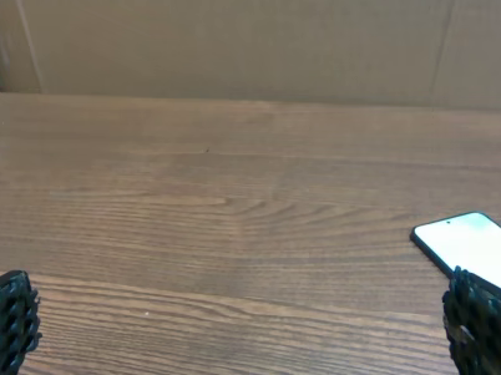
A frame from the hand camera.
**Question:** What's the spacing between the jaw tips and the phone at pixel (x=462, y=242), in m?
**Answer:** ~0.301 m

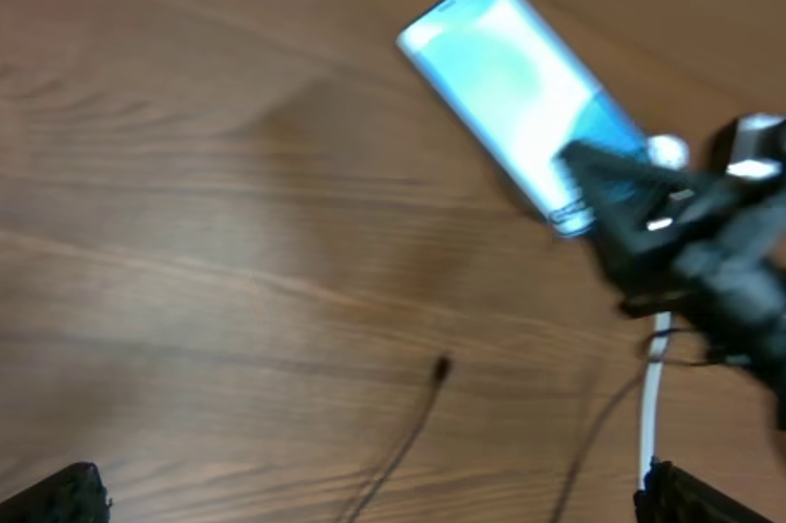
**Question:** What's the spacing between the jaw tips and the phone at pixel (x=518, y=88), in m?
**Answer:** ~0.284 m

